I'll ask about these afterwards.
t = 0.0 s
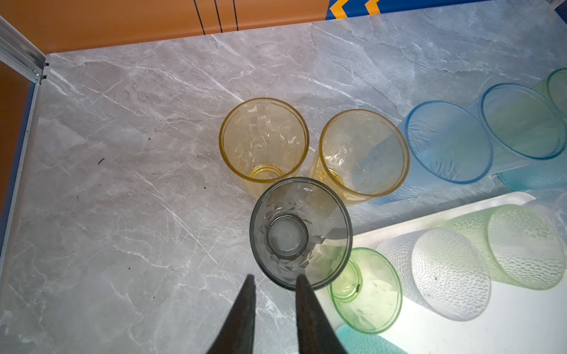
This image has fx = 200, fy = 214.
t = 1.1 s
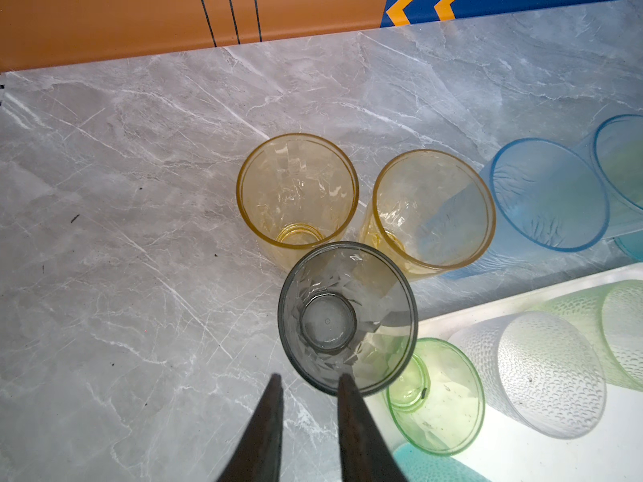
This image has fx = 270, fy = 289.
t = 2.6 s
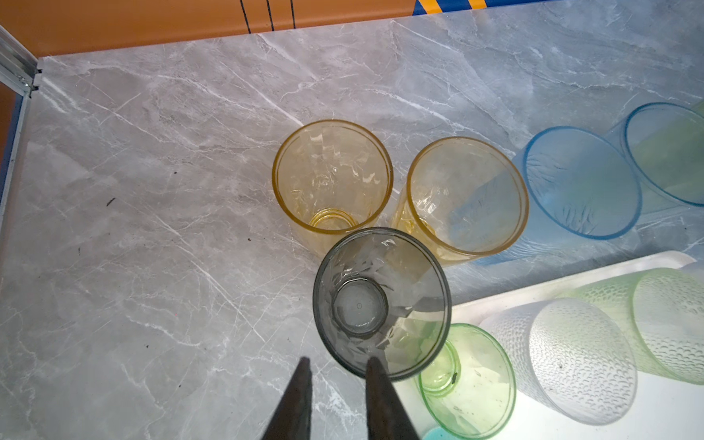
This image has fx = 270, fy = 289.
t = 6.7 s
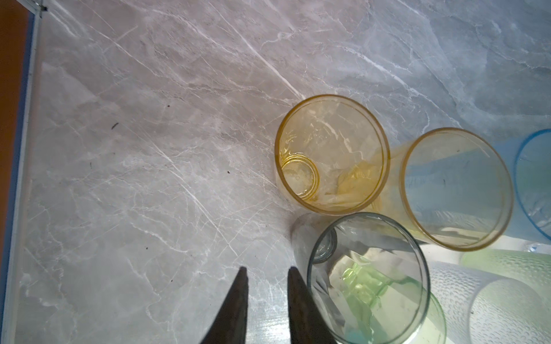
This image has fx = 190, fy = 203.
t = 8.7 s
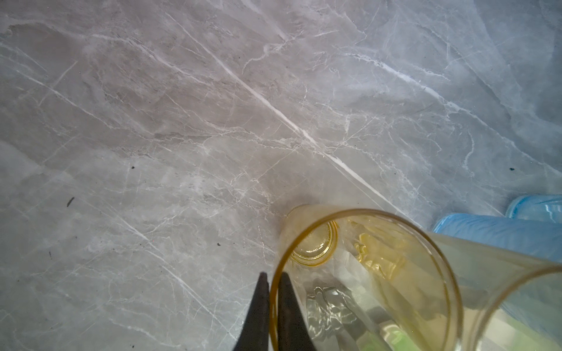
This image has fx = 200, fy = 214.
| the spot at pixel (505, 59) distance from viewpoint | 23 cm. |
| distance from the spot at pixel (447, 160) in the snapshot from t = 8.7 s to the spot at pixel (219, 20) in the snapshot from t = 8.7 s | 31 cm. |
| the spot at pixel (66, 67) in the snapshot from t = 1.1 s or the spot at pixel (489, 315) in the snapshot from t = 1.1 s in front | The spot at pixel (489, 315) in the snapshot from t = 1.1 s. |
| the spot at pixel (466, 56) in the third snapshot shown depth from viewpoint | 42 cm. |
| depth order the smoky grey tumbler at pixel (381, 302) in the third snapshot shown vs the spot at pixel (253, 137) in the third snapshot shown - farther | The spot at pixel (253, 137) in the third snapshot shown. |
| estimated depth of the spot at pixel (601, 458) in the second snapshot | 28 cm. |
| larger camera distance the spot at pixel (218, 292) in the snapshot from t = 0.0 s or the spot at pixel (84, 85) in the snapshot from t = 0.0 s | The spot at pixel (84, 85) in the snapshot from t = 0.0 s. |
